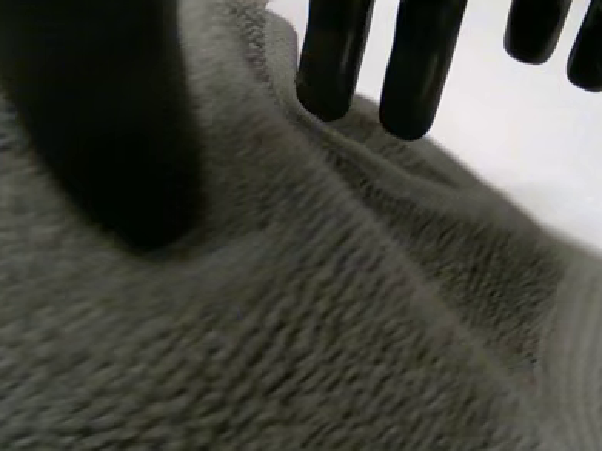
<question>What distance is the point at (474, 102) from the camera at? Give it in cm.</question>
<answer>Somewhere near 42.8 centimeters.</answer>
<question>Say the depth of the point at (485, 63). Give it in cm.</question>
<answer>Around 45.3 centimeters.</answer>
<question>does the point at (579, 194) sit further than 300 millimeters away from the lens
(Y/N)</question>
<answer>Y</answer>
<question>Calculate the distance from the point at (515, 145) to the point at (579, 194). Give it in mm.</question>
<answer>approx 55 millimeters</answer>
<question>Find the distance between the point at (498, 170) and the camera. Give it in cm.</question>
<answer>Roughly 39.5 centimeters.</answer>
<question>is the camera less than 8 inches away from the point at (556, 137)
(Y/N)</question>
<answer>N</answer>
